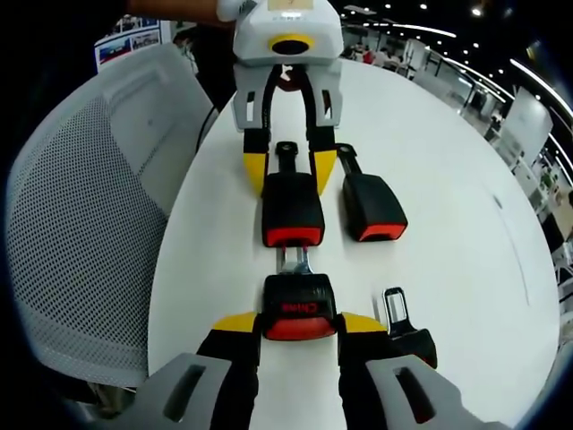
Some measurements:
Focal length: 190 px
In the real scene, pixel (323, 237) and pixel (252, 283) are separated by 7.2 cm, point to point.
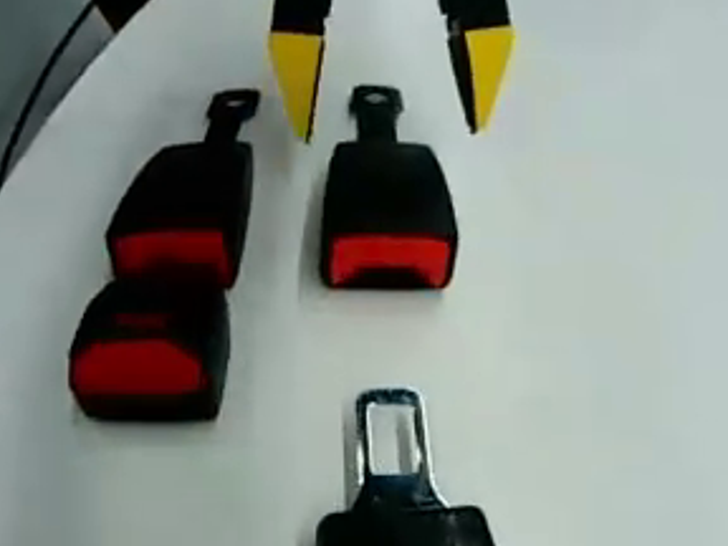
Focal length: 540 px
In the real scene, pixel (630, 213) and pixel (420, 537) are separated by 21.4 cm, point to point.
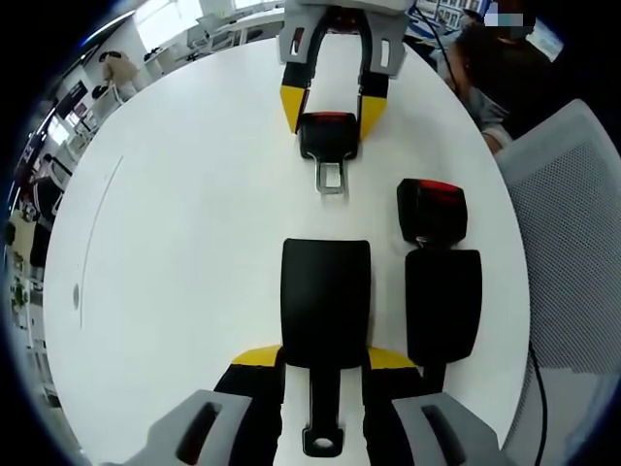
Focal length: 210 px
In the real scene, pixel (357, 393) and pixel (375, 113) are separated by 22.4 cm, point to point.
